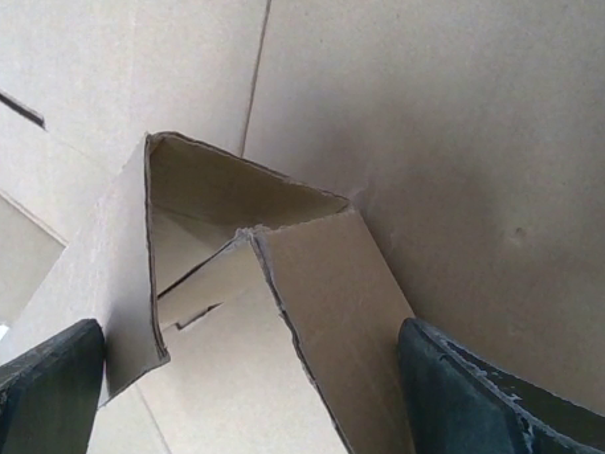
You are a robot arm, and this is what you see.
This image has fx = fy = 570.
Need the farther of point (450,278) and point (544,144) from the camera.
Point (450,278)
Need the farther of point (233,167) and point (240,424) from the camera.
Point (240,424)
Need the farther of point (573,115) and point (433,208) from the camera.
Point (433,208)
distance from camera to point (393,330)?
Approx. 151 millimeters
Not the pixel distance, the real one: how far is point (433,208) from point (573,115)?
Approx. 42 millimeters
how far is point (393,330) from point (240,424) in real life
Approx. 117 millimeters
